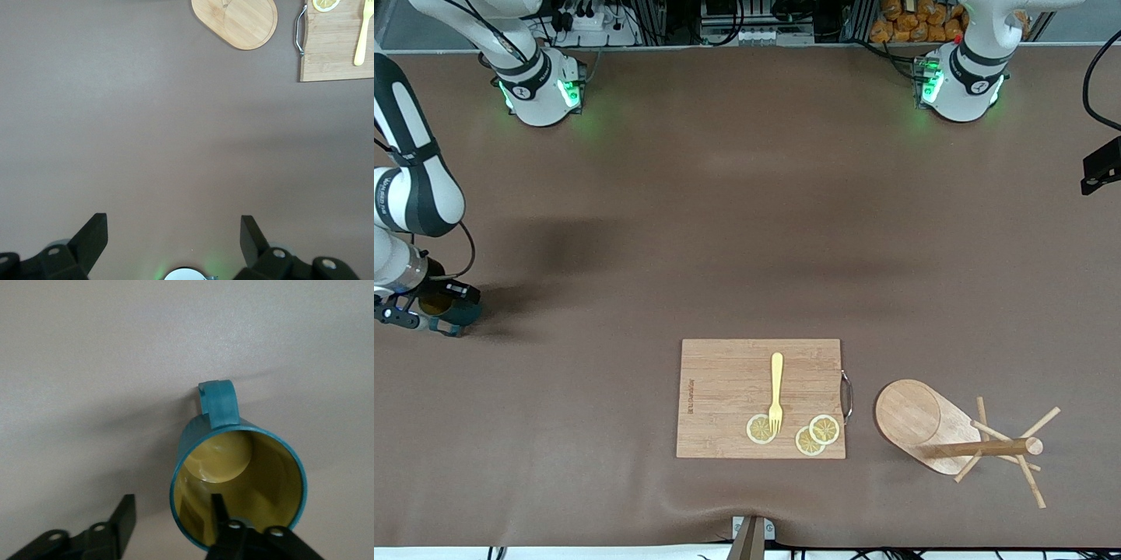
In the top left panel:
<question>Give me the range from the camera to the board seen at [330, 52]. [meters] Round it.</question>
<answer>0.55</answer>
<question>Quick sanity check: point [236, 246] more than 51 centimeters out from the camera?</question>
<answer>Yes.</answer>
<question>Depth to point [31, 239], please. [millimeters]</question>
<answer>693</answer>
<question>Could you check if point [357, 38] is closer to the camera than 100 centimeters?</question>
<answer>Yes.</answer>
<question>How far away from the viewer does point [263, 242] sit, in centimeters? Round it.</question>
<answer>12</answer>
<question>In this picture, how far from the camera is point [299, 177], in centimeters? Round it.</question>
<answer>64</answer>
